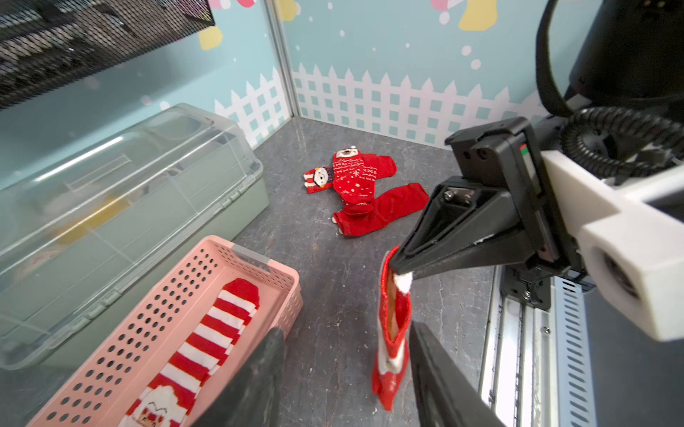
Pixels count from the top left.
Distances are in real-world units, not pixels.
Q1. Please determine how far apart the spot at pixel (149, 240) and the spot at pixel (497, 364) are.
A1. ~0.551 m

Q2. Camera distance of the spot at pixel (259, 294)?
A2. ~0.440 m

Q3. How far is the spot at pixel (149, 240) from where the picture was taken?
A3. ~0.374 m

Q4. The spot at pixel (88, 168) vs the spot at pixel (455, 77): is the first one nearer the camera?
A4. yes

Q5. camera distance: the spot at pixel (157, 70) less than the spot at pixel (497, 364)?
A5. no

